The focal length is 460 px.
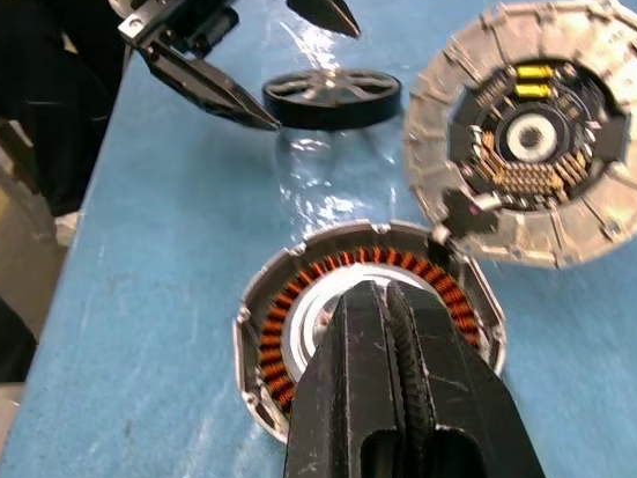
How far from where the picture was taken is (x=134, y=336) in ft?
0.690

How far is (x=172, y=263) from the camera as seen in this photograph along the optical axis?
0.237 metres

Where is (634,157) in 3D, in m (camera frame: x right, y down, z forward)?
(0.105, -0.027, 0.149)

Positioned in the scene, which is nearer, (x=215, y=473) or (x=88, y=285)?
(x=215, y=473)

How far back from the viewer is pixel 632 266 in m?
0.186

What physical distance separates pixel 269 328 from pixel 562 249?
108mm

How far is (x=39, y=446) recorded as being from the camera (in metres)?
0.182

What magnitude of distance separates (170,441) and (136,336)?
0.184 feet

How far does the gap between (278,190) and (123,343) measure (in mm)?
113

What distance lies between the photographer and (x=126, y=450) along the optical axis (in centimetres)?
17.4

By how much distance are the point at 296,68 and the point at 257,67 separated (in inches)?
1.34

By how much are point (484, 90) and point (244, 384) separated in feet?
0.440

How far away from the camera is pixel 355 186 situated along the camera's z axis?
25.2 cm

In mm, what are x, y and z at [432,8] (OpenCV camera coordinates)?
(98, -196, 391)

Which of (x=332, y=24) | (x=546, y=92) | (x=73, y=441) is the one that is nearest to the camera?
(x=546, y=92)

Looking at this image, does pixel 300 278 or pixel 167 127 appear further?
pixel 167 127

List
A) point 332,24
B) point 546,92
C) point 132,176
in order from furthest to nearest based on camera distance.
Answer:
point 132,176 → point 332,24 → point 546,92

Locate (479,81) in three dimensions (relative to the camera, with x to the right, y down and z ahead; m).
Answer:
(0.059, -0.057, 0.167)

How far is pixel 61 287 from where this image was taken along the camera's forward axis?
0.242m

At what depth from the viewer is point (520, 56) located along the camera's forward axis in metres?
0.160

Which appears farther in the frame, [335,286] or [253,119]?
[253,119]

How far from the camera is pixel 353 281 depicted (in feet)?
0.573

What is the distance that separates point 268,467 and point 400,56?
296 mm
